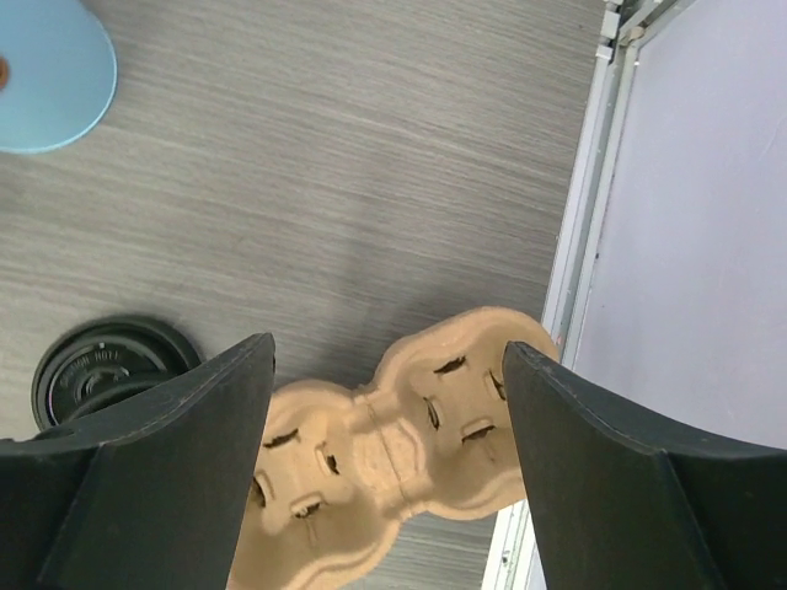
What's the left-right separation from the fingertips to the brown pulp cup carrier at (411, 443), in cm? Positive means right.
1.1

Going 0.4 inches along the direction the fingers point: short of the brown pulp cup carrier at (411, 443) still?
yes

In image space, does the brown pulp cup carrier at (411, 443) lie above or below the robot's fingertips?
below

